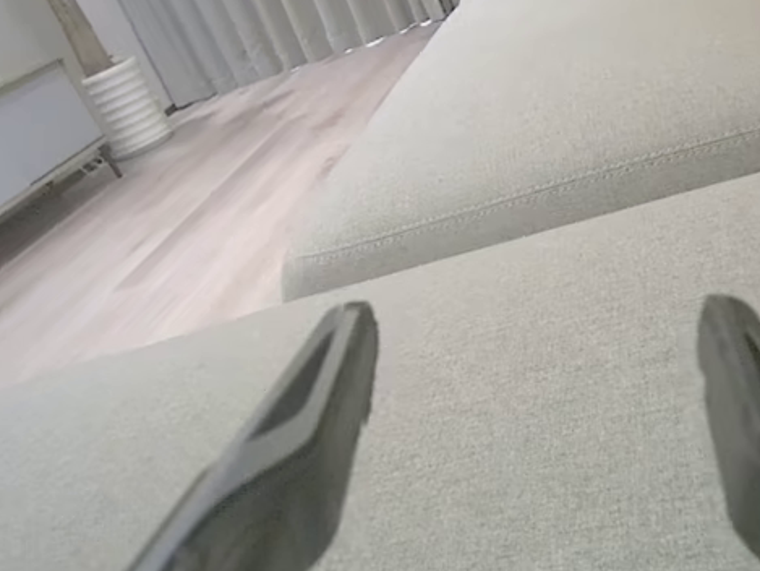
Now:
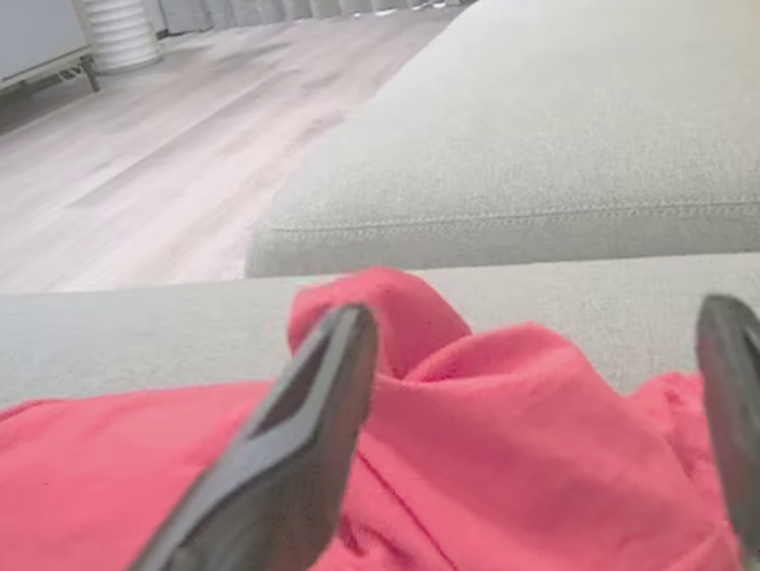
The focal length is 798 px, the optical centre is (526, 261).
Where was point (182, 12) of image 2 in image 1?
[184, 84]
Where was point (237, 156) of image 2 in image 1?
[262, 208]
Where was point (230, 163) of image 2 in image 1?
[257, 215]
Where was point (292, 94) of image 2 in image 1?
[302, 139]
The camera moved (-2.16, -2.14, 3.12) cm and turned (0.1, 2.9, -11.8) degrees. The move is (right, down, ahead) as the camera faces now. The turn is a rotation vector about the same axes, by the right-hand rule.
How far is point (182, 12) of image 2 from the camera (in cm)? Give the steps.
Same point in image 1: (184, 84)
Lens distortion: small
With the camera's turn undone = (184, 84) rotated by (-0.1, -2.9, 11.8) degrees = (180, 10)
Disparity in x = 180 − 182 = -2 px, too small to triangulate
Estimated depth ≈ 405.4 cm
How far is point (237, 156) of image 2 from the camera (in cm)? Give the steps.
Same point in image 1: (262, 208)
Lens distortion: small
With the camera's turn undone = (262, 208) rotated by (-0.1, -2.9, 11.8) degrees = (233, 150)
Disparity in y = 150 − 156 = -6 px, too small to triangulate
Estimated depth ≈ 205.2 cm
